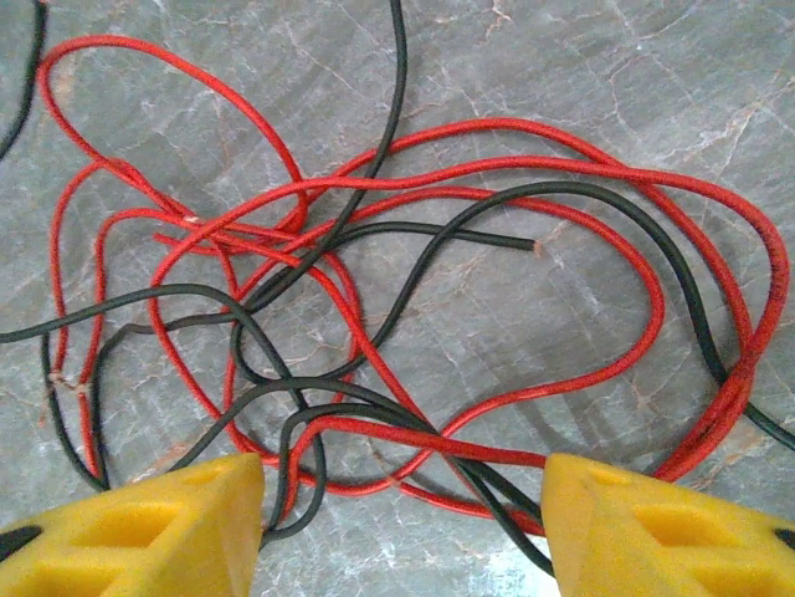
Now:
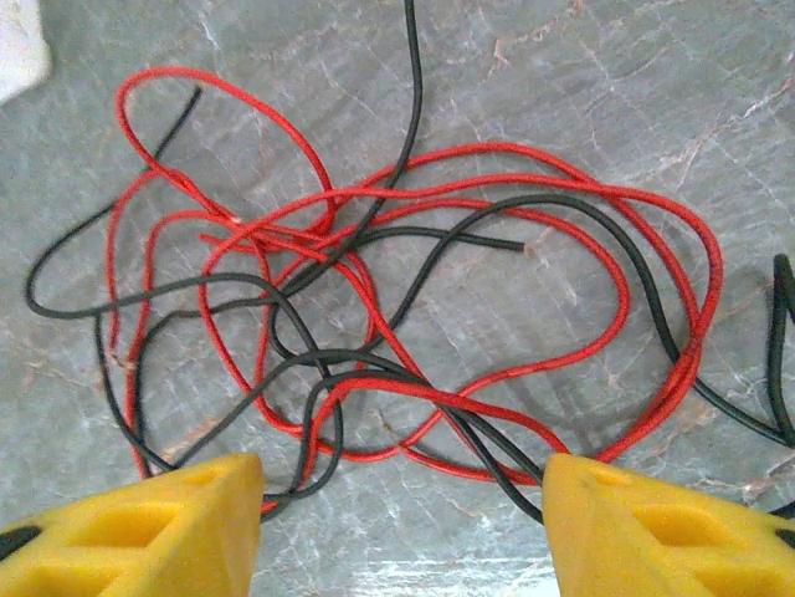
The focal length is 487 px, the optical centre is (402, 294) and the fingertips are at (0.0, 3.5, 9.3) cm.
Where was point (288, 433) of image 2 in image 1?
[265, 462]
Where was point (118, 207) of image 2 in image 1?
[62, 203]
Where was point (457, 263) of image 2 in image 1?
[454, 264]
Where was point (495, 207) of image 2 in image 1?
[498, 197]
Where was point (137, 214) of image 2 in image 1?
[84, 211]
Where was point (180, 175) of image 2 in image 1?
[127, 167]
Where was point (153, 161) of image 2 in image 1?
[95, 150]
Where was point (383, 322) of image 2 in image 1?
[366, 339]
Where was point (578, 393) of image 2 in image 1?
[601, 418]
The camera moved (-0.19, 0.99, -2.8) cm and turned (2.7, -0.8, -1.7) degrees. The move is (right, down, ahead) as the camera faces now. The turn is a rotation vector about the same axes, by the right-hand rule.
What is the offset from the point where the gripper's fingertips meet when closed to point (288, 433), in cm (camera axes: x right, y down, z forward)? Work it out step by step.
In image 1: (265, 462)
Lens distortion: small
Without the rotation = (265, 462) rotated by (-2.7, 0.8, 1.7) degrees = (265, 483)
Parallax in y = 483 − 433 = 50 px
Pixels from centre = 483 − 294 = 189 px
Depth = (focal length × move down − pixels from centre × move ahead) ÷ parallax = (487 × 0.99 − 189 × (-2.8)) ÷ 50 = (482.13 − (-529.2)) ÷ 50 = 1011.33 ÷ 50 = 20.2 cm
Right of the camera = (x − centre x) × depth ÷ focal length = (288 − 402) × 20.2 ÷ 487 = -4.7 cm
Down from the camera = (y − centre y) × depth ÷ focal length = (433 − 294) × 20.2 ÷ 487 = 5.8 cm
From the fingertips = (right, down, depth) − fingertips = (-4.7, 5.8, 20.2) − (0.0, 3.5, 9.3) = (-4.7, 2.3, 10.9) cm
If I closed now, would that point be between the fingertips? no
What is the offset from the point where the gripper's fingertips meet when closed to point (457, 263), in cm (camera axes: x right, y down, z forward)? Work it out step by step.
In image 1: (454, 264)
Lens distortion: small
Without the rotation = (454, 264) rotated by (-2.7, 0.8, 1.7) degrees = (461, 289)
Parallax in y = 289 − 263 = 26 px
Pixels from centre = 289 − 294 = -5 px
Depth = (focal length × move down − pixels from centre × move ahead) ÷ parallax = (487 × 0.99 − (-5) × (-2.8)) ÷ 26 = (482.13 − 14) ÷ 26 = 468.13 ÷ 26 = 18.0 cm
Right of the camera = (x − centre x) × depth ÷ focal length = (457 − 402) × 18.0 ÷ 487 = 2.0 cm
Down from the camera = (y − centre y) × depth ÷ focal length = (263 − 294) × 18.0 ÷ 487 = -1.1 cm
From the fingertips = (right, down, depth) − fingertips = (2.0, -1.1, 18.0) − (0.0, 3.5, 9.3) = (2.0, -4.6, 8.7) cm
If I closed now, would that point be between the fingertips? no
